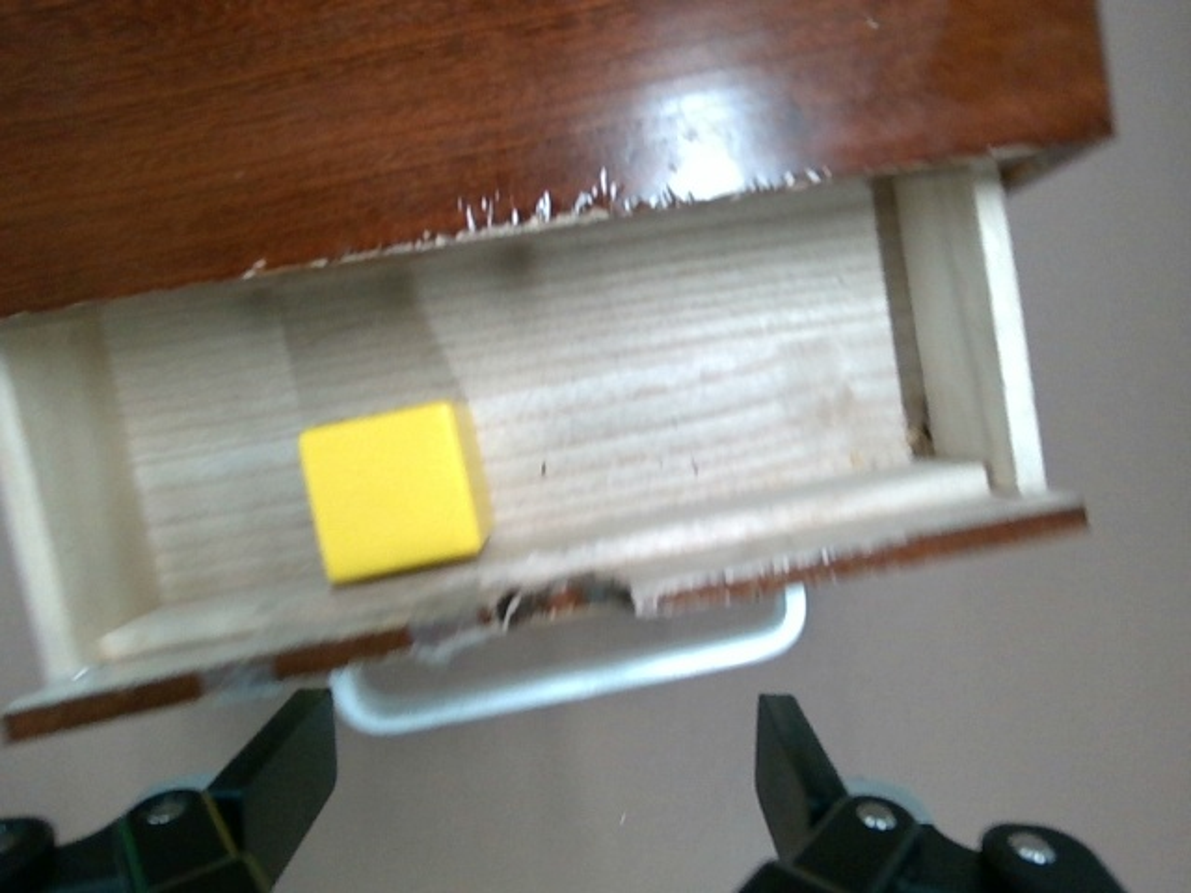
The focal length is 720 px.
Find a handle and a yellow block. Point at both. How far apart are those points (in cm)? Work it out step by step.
Handle: pixel (374, 711), depth ≈ 23.9 cm
Yellow block: pixel (395, 479), depth ≈ 22.0 cm
Offset in the image plane ≈ 7.9 cm
Depth offset = 23.9 - 22.0 = 1.9 cm
Distance = √(offset in the image plane² + depth offset²) = √(7.9² + 1.9²) = 8.1 cm
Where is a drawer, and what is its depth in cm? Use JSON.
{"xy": [737, 399], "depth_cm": 27.5}
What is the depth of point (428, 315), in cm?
26.7
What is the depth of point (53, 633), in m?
0.215
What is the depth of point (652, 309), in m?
0.271
